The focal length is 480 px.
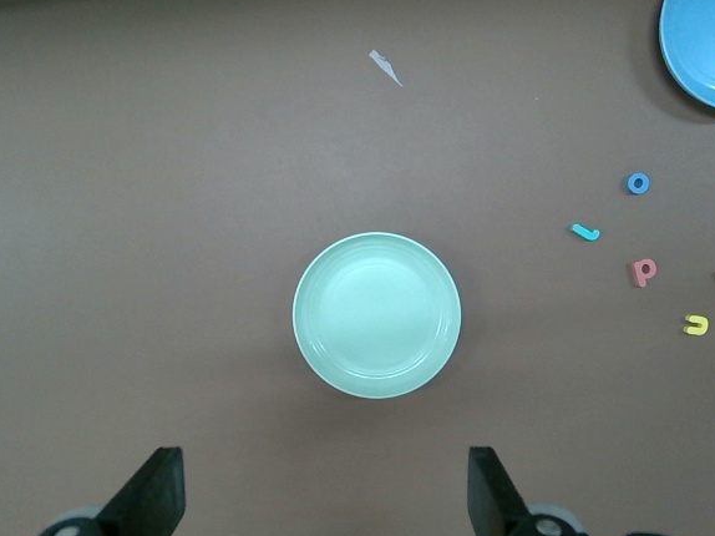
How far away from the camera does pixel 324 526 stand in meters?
0.61

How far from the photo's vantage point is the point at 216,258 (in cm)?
59.1

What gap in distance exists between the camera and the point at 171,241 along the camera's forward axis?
0.59 meters

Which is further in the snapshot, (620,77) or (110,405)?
(110,405)

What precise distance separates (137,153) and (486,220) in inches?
16.91

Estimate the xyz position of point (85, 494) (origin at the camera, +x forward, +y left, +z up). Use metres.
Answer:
(0.615, 0.352, -0.293)

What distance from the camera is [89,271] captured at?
59.5 centimetres

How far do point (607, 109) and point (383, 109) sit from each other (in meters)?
0.27

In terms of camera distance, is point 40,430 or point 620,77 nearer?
point 620,77

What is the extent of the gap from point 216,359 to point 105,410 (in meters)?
0.16

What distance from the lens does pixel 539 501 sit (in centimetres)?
60.5

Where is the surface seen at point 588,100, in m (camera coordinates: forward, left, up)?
(0.571, -0.274, 0.198)

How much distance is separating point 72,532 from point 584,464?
2.091 feet

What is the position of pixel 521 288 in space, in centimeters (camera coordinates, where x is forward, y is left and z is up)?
(58.8, -20.0, -2.5)

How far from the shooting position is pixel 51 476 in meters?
0.61

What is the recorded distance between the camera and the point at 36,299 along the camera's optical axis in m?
0.60

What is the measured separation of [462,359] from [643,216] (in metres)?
0.28

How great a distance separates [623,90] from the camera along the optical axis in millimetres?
569

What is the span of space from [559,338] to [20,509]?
0.72 metres

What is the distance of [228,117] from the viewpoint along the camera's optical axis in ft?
1.90
